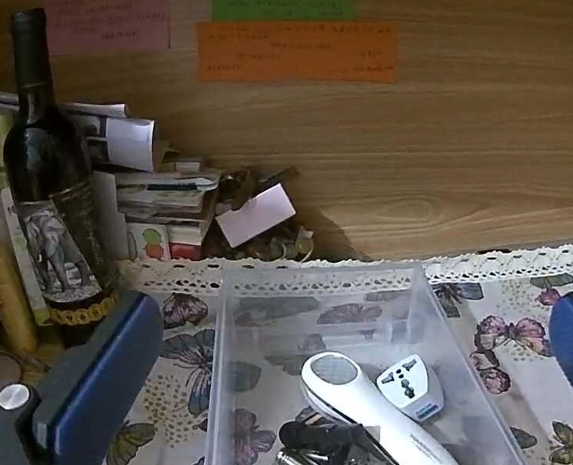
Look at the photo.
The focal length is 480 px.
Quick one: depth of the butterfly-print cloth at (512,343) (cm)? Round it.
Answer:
About 39 centimetres.
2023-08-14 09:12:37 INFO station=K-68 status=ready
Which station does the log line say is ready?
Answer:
K-68
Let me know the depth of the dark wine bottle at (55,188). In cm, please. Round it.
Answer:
About 32 centimetres.
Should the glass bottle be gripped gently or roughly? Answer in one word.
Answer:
Gently
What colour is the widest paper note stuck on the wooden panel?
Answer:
Orange.
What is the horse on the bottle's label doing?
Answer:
It's an elephant, apparently standing.
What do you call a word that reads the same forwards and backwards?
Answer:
A palindrome.
